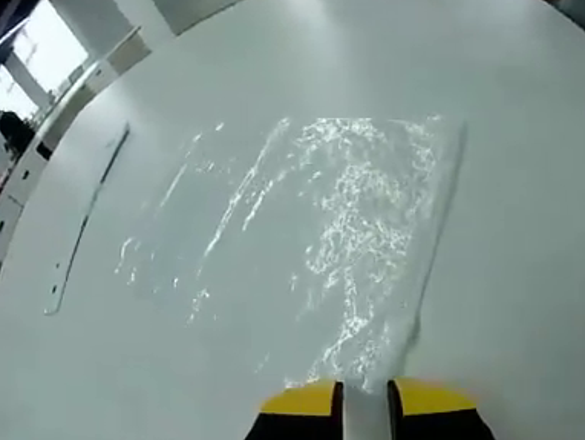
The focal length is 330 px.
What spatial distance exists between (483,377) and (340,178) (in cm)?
13.7

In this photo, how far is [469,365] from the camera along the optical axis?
0.358ft

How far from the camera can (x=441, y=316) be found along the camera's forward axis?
126mm

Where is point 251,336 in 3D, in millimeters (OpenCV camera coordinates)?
(-24, 61, 165)

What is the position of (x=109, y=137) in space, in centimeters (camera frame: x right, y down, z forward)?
(-33.6, -14.5, 50.4)

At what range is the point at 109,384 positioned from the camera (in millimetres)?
199

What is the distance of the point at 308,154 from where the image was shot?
8.70 inches

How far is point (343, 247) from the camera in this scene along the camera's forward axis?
169 millimetres

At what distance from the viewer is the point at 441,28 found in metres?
0.248

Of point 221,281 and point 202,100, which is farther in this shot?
point 202,100

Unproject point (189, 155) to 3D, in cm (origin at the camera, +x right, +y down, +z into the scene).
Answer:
(-10.2, -6.2, 30.1)

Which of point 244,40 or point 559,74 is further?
point 244,40

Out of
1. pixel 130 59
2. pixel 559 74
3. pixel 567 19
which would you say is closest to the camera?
pixel 559 74

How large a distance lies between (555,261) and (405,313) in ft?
0.249

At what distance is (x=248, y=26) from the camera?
483 millimetres

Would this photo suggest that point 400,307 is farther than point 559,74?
No

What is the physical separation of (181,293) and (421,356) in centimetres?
15.6

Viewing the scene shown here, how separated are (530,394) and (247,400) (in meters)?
0.133

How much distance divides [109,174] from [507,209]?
1.495 feet

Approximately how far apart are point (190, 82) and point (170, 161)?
18.8 cm

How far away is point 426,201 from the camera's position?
160 mm

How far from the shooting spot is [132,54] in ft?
10.338

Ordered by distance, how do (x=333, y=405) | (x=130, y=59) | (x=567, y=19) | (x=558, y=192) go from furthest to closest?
(x=130, y=59), (x=567, y=19), (x=558, y=192), (x=333, y=405)
